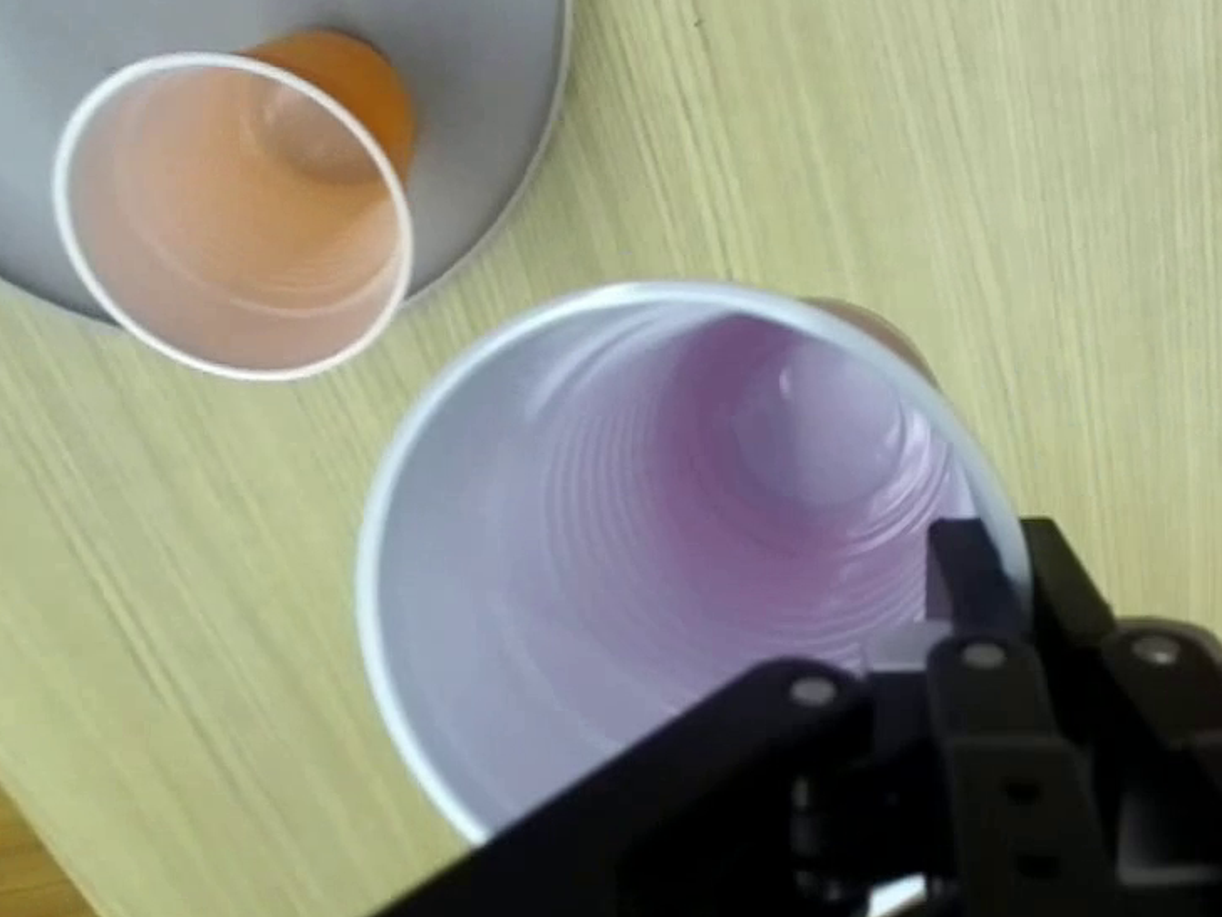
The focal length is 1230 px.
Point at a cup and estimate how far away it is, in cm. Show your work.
Location: (233, 153)
Edge pixels: (54, 205), (406, 205)
Span in pixels = 406 - 54 = 352 px
Physical span ~ 10.9 cm
Depth = focal length * physical span / span in pixels = 1230 * 10.9 / 352 = 38.1 cm
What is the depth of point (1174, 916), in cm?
9.3
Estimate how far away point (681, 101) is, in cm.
44.7
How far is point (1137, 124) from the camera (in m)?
0.458
